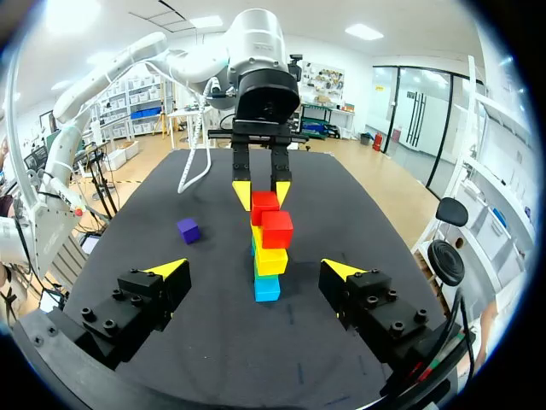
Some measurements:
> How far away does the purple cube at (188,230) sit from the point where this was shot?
roughly 28.7 centimetres
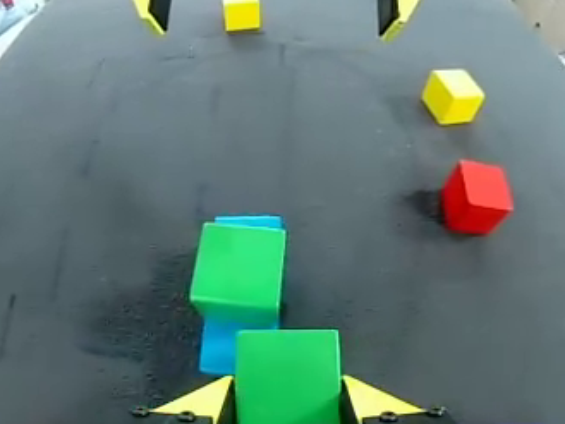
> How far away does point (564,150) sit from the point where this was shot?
roughly 24.2 centimetres
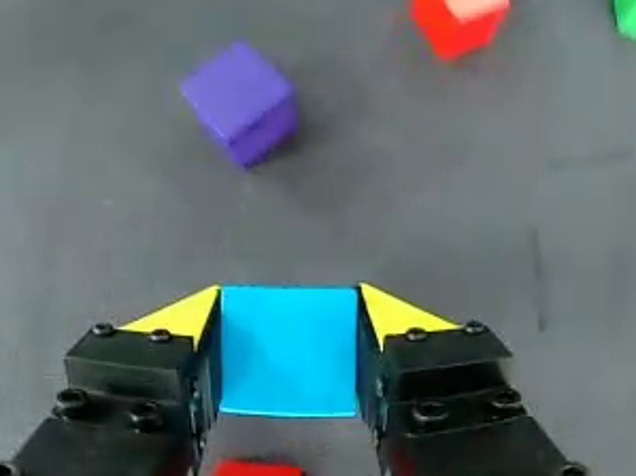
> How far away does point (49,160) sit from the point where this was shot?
roughly 17.3 centimetres
